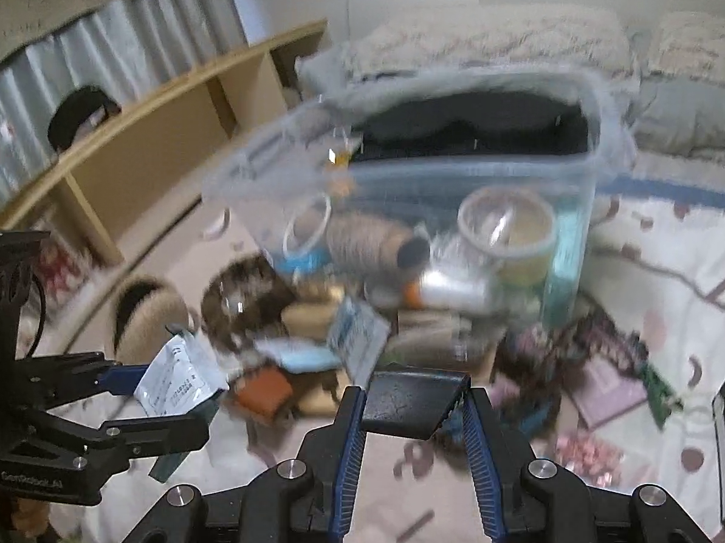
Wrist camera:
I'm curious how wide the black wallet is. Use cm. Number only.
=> 3
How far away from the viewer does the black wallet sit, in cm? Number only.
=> 11
